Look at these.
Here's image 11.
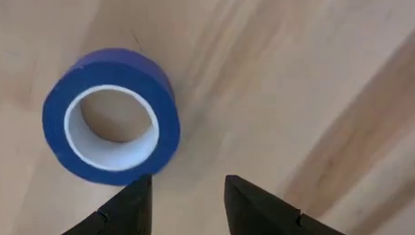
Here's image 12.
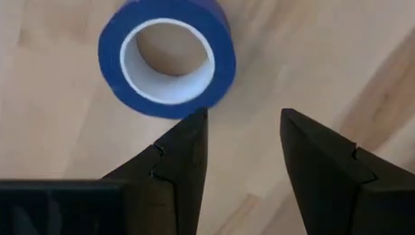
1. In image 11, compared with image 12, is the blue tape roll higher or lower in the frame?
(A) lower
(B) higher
A
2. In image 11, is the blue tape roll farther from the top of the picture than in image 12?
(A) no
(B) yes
B
